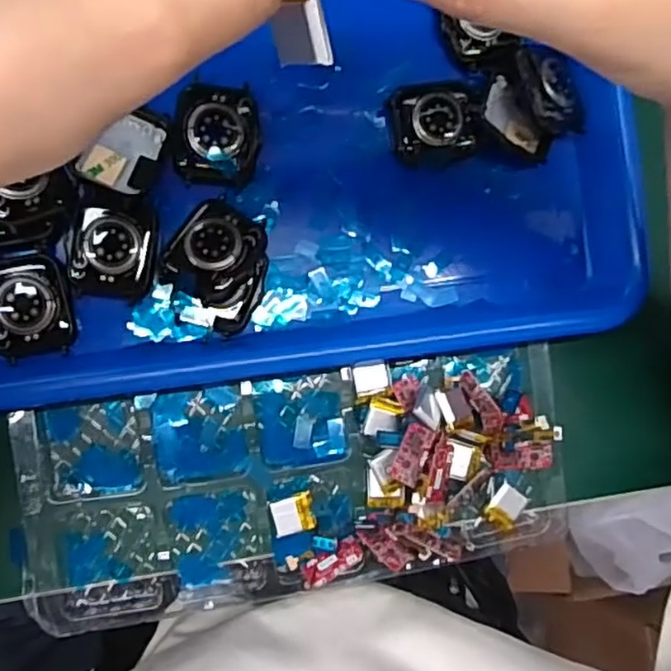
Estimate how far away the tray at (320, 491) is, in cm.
32.2
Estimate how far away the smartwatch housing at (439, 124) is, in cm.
31.8
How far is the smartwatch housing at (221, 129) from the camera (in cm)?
29.9
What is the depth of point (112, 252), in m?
0.287
